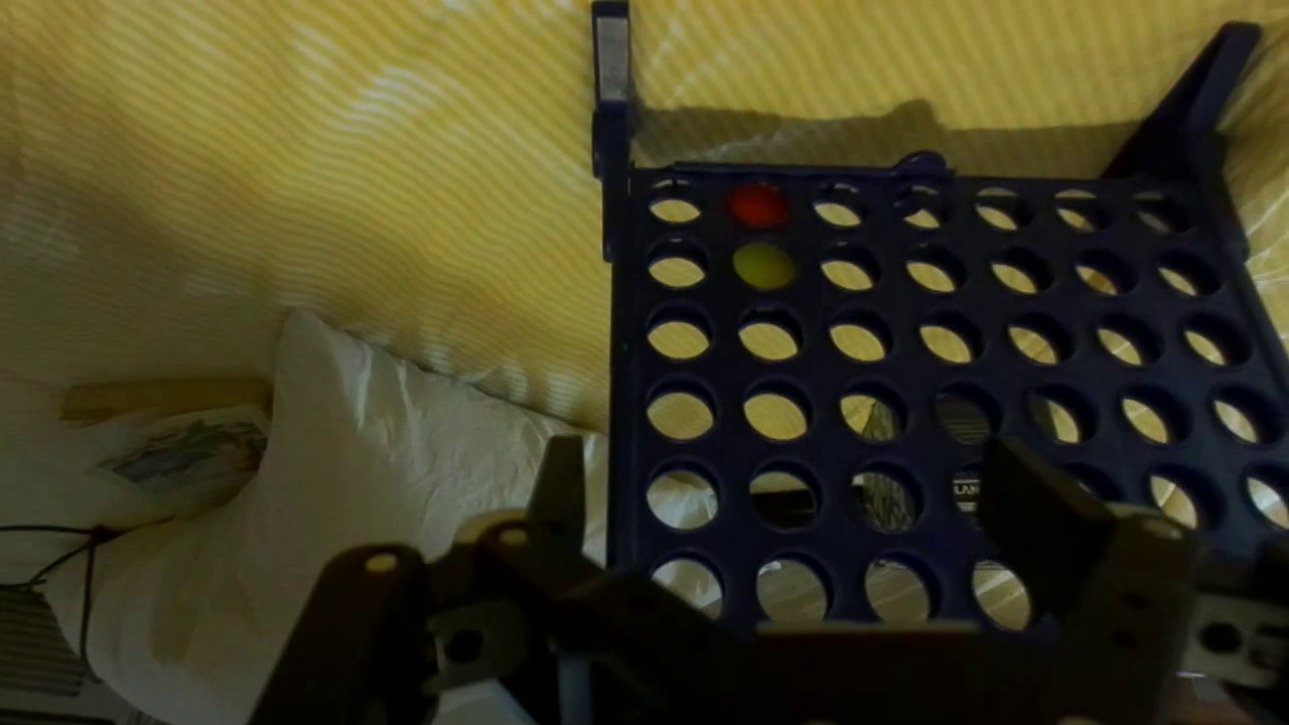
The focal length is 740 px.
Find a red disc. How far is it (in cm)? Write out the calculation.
Pixel: (758, 204)
Opposite edges: (727, 205), (788, 205)
Size in pixels = 788 - 727 = 61 px
True size ≈ 2.5 cm
Depth = focal length · true size / size in pixels = 740 · 2.5 / 61 = 30.3 cm
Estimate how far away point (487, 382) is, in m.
0.54
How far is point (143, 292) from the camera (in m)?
0.43
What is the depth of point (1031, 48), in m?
0.30
